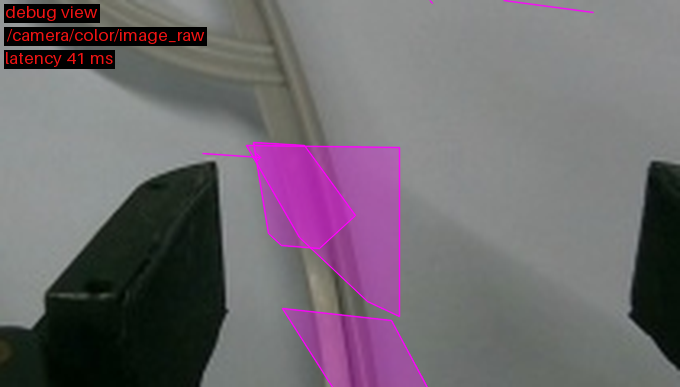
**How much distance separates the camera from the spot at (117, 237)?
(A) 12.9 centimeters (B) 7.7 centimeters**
B

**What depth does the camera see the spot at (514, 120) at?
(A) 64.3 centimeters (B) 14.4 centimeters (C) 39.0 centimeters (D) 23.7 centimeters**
B

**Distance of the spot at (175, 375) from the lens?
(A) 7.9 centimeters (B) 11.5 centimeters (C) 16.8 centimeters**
A

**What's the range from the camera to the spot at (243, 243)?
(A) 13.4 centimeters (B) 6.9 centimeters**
A

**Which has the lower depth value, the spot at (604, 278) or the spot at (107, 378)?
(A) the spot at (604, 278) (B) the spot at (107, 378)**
B

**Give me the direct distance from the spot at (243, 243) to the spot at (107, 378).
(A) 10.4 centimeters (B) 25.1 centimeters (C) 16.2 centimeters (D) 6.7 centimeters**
D

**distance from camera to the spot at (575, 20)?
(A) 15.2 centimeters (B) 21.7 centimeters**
A

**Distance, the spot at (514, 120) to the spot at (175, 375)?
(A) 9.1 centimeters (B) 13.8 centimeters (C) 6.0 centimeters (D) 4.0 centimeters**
A

